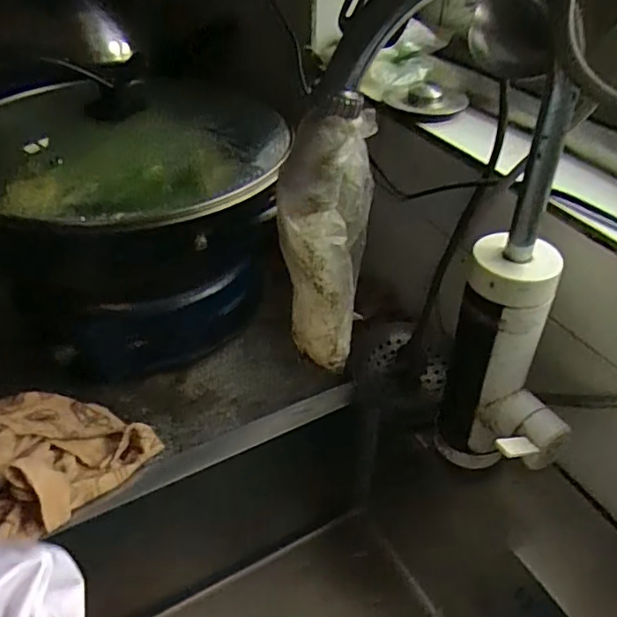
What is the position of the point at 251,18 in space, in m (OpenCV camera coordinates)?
(-0.059, -0.302, 0.581)

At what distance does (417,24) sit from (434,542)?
56.3 cm

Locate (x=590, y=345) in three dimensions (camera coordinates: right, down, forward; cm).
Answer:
(21.5, 2.9, 42.6)

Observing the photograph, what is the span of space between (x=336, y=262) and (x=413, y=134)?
1.032 ft

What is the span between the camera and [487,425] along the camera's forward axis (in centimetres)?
43.9

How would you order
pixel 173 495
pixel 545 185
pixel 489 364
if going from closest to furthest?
pixel 545 185
pixel 489 364
pixel 173 495

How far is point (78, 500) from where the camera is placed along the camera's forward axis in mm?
457

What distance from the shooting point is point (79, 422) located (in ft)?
1.684

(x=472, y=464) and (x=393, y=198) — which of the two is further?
(x=393, y=198)

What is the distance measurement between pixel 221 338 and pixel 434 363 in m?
0.225

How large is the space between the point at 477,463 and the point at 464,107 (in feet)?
1.104

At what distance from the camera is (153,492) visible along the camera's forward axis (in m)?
0.478

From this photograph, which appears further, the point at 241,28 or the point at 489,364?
the point at 241,28

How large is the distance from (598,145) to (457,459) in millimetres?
282

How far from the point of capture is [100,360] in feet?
1.834

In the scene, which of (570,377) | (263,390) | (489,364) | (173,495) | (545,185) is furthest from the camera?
(263,390)

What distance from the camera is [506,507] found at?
52.5 centimetres

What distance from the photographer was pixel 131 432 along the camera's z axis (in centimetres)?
49.6

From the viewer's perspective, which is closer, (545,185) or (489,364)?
(545,185)

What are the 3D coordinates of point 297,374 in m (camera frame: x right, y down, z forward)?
(-0.012, 0.069, 0.588)

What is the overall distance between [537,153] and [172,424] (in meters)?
0.392

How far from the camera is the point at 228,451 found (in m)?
0.506

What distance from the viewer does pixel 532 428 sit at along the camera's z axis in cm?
40.3
